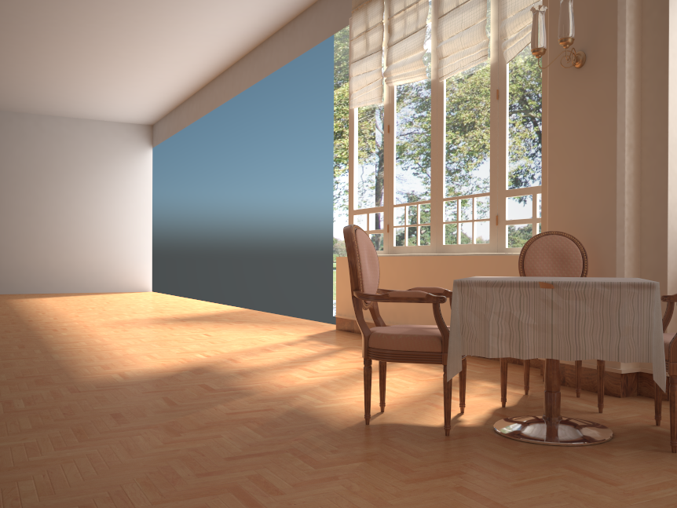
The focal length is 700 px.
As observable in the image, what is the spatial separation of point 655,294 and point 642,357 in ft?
0.79

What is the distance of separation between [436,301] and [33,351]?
4.11 metres

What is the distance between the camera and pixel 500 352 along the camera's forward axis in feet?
8.98

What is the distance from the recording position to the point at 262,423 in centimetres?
322

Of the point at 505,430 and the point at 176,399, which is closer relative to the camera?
the point at 505,430

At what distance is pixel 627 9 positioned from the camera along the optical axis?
12.6 feet

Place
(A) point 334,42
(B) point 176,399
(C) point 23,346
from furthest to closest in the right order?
(A) point 334,42
(C) point 23,346
(B) point 176,399

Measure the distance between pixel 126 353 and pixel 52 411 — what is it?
2170 millimetres

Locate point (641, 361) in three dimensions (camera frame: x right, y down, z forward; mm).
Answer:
(1146, 407, 2594)

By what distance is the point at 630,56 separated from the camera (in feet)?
12.6

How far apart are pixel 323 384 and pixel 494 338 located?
172 cm

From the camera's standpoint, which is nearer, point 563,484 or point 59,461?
point 563,484

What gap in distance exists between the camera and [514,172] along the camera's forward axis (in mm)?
5336

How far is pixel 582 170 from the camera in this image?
13.3 ft

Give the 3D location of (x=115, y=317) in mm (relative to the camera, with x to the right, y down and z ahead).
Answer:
(-2920, 837, 9241)

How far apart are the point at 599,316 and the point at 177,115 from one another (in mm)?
13312

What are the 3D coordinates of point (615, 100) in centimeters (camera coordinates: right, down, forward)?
(155, -86, 386)

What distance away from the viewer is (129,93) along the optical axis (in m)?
13.7

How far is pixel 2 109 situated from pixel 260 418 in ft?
47.2

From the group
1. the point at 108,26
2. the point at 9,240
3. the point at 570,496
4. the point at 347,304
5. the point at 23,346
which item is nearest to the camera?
the point at 570,496

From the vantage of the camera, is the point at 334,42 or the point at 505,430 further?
the point at 334,42

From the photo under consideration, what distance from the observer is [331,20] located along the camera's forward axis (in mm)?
8402

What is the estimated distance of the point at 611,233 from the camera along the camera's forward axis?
12.7ft
